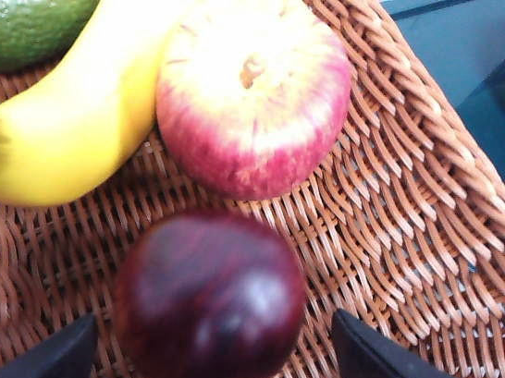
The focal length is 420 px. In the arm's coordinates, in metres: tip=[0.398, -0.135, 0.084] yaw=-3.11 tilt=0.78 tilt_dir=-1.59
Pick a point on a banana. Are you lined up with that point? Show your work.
Banana: at (52, 139)
Spot straight below the gripper: (219, 323)
Gap right in the picture: about -0.050 m
Gap up in the picture: about 0.053 m
Picture right, in the arm's axes = (cos(yaw), sin(yaw)) = (cos(-3.11), sin(-3.11)) = (-1.000, -0.032)
Picture up, in the arm's axes = (-sin(yaw), cos(yaw)) = (0.032, -1.000)
Move = gap right * picture right + gap up * picture up = -0.050 * (-1.000, -0.032) + 0.053 * (0.032, -1.000) = (0.052, -0.051) m
New position = tip + move = (0.398, -0.135) + (0.052, -0.051) = (0.450, -0.186) m
Distance to move = sqrt(0.052^2 + (-0.051)^2) = 0.073 m
Lined up (within 0.02 m)? 0.073 >= 0.02, so no
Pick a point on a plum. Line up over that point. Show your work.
Plum: at (210, 300)
Spot straight below the gripper: (219, 323)
Gap right in the picture: about -0.003 m
Gap up in the picture: about 0.003 m
Picture right, in the arm's axes = (cos(yaw), sin(yaw)) = (cos(-3.11), sin(-3.11)) = (-1.000, -0.032)
Picture up, in the arm's axes = (-sin(yaw), cos(yaw)) = (0.032, -1.000)
Move = gap right * picture right + gap up * picture up = -0.003 * (-1.000, -0.032) + 0.003 * (0.032, -1.000) = (0.003, -0.003) m
New position = tip + move = (0.398, -0.135) + (0.003, -0.003) = (0.401, -0.138) m
Distance to move = sqrt(0.003^2 + (-0.003)^2) = 0.004 m
Lined up already (within 0.02 m)? 0.004 < 0.02, so yes
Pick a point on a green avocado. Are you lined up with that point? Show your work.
Green avocado: at (1, 28)
Spot straight below the gripper: (219, 323)
Gap right in the picture: about -0.083 m
Gap up in the picture: about 0.114 m
Picture right, in the arm's axes = (cos(yaw), sin(yaw)) = (cos(-3.11), sin(-3.11)) = (-1.000, -0.032)
Picture up, in the arm's axes = (-sin(yaw), cos(yaw)) = (0.032, -1.000)
Move = gap right * picture right + gap up * picture up = -0.083 * (-1.000, -0.032) + 0.114 * (0.032, -1.000) = (0.087, -0.111) m
New position = tip + move = (0.398, -0.135) + (0.087, -0.111) = (0.485, -0.246) m
Distance to move = sqrt(0.087^2 + (-0.111)^2) = 0.141 m
Lined up (within 0.02 m)? 0.141 >= 0.02, so no
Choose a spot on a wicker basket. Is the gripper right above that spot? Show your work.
Wicker basket: at (395, 213)
Spot straight below the gripper: (219, 323)
Gap right in the picture: about 0.071 m
Gap up in the picture: about 0.047 m
Picture right, in the arm's axes = (cos(yaw), sin(yaw)) = (cos(-3.11), sin(-3.11)) = (-1.000, -0.032)
Picture up, in the arm's axes = (-sin(yaw), cos(yaw)) = (0.032, -1.000)
Move = gap right * picture right + gap up * picture up = 0.071 * (-1.000, -0.032) + 0.047 * (0.032, -1.000) = (-0.069, -0.049) m
New position = tip + move = (0.398, -0.135) + (-0.069, -0.049) = (0.329, -0.184) m
Distance to move = sqrt((-0.069)^2 + (-0.049)^2) = 0.085 m
Lined up (within 0.02 m)? 0.085 >= 0.02, so no
